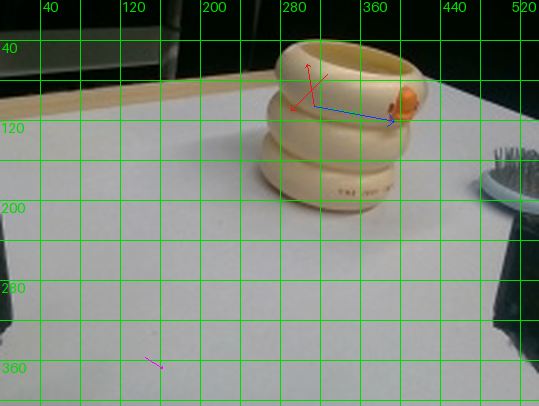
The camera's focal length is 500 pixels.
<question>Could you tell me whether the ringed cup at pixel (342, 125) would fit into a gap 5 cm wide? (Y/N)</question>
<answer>N</answer>
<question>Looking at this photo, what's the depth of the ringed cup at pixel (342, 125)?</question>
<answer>32.0 cm</answer>
